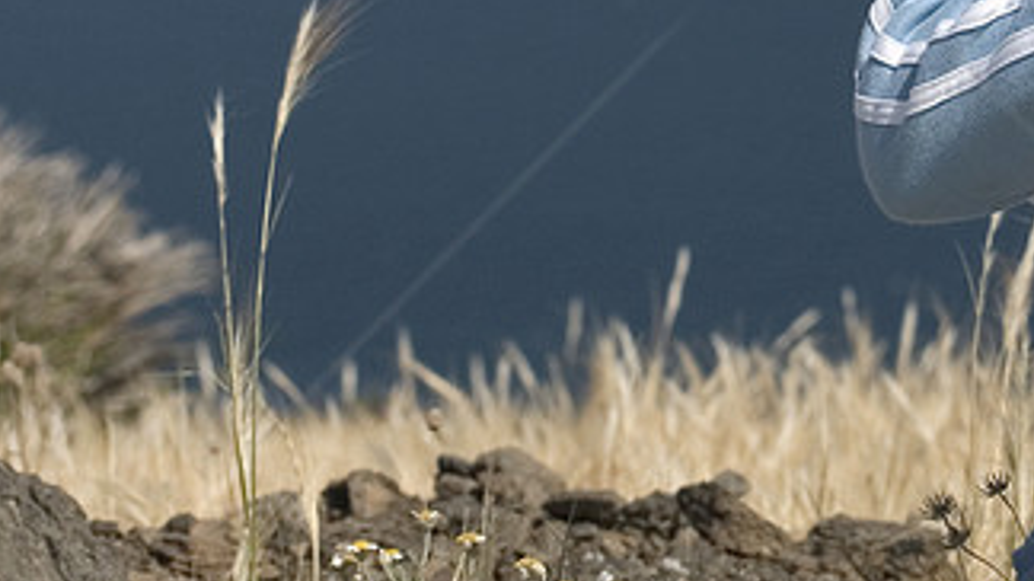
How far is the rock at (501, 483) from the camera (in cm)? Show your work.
Opposite edges: (437, 467), (566, 487)
Actual span: about 15.0 cm
Span in pixels = sqrt((566 - 437)^2 + (487 - 467)^2) = 131 px
Focal length: about 2720 px
Distance from the camera = focal length * actual span / span in pixels = 2720 * 15.0 / 131 = 311.5 cm
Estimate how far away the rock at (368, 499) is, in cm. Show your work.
Opposite edges: (320, 503), (416, 499)
Actual span: about 11.0 cm
Span in pixels = sqrt((416 - 320)^2 + (503 - 499)^2) = 96 px
Distance from the camera = focal length * actual span / span in pixels = 2720 * 11.0 / 96 = 311.7 cm
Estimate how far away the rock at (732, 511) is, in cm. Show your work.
Opposite edges: (708, 479), (774, 560)
Actual span: about 11.4 cm
Span in pixels = sqrt((774 - 708)^2 + (560 - 479)^2) = 104 px
Distance from the camera = focal length * actual span / span in pixels = 2720 * 11.4 / 104 = 298.2 cm
